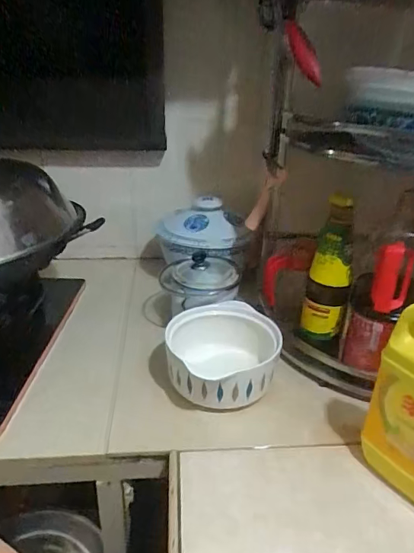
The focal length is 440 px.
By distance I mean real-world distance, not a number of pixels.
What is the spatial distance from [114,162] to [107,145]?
0.05 metres

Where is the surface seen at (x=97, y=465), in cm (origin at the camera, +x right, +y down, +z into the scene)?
(-14.4, 24.8, 57.7)

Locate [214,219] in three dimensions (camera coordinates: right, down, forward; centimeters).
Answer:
(1.5, -11.7, 91.2)

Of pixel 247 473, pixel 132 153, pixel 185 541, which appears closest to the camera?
pixel 185 541

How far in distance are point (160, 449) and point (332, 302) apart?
13.68 inches

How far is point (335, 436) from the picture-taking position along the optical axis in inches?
23.74

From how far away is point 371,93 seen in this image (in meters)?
0.50

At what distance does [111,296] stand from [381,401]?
0.61 m

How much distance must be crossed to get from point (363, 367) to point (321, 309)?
4.24 inches

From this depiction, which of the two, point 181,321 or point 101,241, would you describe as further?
point 101,241

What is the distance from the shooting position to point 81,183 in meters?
1.07

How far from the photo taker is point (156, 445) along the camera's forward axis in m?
0.59

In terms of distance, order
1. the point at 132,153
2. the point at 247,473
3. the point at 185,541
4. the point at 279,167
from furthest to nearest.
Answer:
the point at 132,153, the point at 279,167, the point at 247,473, the point at 185,541

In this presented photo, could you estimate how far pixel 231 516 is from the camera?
1.642ft

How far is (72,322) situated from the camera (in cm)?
91.6

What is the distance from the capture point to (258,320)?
730mm

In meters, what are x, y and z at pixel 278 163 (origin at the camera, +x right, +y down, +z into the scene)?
(0.118, -0.185, 0.723)

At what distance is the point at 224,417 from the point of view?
2.067ft

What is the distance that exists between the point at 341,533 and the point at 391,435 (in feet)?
0.39

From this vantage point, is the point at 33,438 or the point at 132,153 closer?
the point at 33,438

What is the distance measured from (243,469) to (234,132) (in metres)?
0.67

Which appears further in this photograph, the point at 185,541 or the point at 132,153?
the point at 132,153

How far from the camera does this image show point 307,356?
708 mm
